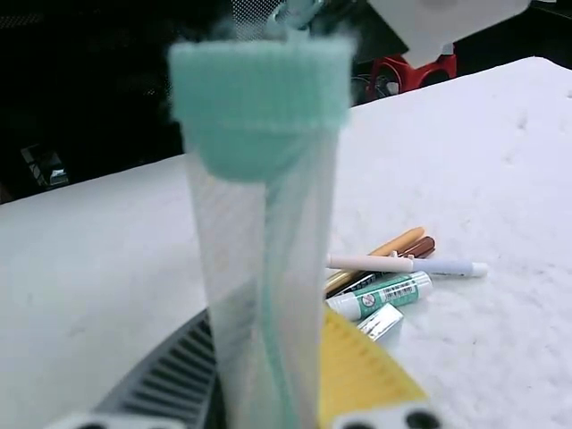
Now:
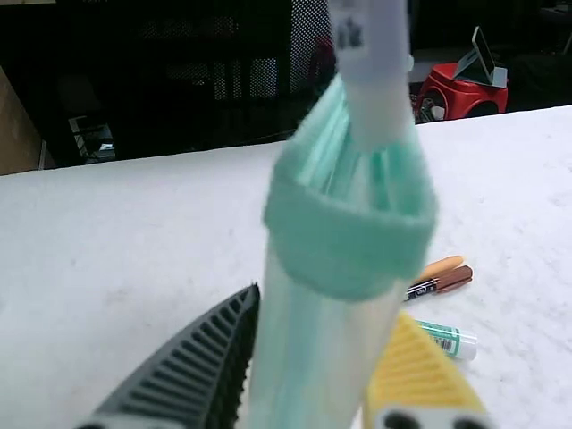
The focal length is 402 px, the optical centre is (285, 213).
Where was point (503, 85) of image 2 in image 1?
[451, 52]
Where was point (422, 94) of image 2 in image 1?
[375, 72]
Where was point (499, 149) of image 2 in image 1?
[448, 116]
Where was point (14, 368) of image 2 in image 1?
out of view
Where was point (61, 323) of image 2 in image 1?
[23, 364]
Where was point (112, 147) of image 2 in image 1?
[63, 172]
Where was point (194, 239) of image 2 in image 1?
[153, 253]
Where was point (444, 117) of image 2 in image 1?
[399, 91]
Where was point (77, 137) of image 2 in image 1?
[32, 166]
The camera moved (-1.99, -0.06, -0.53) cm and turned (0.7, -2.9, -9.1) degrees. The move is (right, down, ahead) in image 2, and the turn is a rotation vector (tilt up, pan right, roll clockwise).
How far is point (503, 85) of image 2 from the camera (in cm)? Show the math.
Match in image 1: (451, 52)
Lens distortion: small
Without the rotation = (451, 52) rotated by (-0.7, 2.9, 9.1) degrees = (498, 84)
Shift in x = 498 - 503 = -5 px, too small to triangulate
Depth ~ 138.0 cm
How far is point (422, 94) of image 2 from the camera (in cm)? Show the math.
Match in image 1: (375, 72)
Lens distortion: small
Without the rotation = (375, 72) rotated by (-0.7, 2.9, 9.1) degrees = (417, 93)
Shift in x = 417 - 422 = -5 px, too small to triangulate
Depth ~ 158.3 cm
